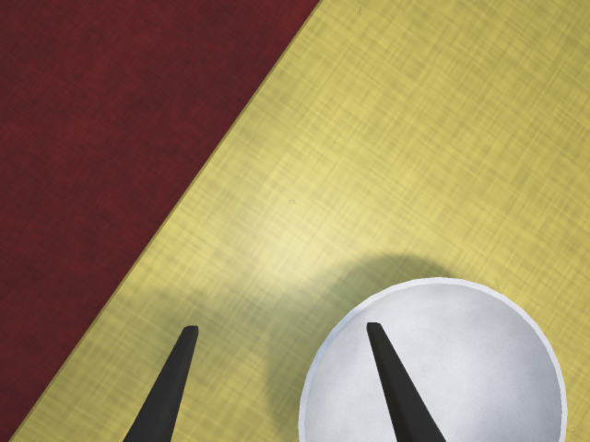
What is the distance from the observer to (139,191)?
0.818m

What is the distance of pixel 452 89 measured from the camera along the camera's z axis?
8.54 inches

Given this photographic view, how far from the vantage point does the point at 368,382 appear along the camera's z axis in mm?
205

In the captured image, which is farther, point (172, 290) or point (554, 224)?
point (554, 224)

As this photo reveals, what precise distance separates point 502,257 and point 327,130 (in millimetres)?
133

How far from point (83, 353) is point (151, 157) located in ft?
2.290

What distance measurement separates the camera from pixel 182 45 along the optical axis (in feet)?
2.727

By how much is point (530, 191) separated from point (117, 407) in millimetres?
274

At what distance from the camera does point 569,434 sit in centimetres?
22.2

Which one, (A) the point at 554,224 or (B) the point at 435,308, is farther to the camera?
(A) the point at 554,224

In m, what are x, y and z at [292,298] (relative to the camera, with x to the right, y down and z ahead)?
(-0.001, 0.045, 0.206)

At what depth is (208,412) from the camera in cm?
20.1

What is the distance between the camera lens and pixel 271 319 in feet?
0.671

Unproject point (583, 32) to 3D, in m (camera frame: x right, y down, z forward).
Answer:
(0.183, -0.120, 0.226)

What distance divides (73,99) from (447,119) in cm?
86.6

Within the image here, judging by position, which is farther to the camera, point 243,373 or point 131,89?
point 131,89

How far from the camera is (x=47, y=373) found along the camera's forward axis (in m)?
0.794
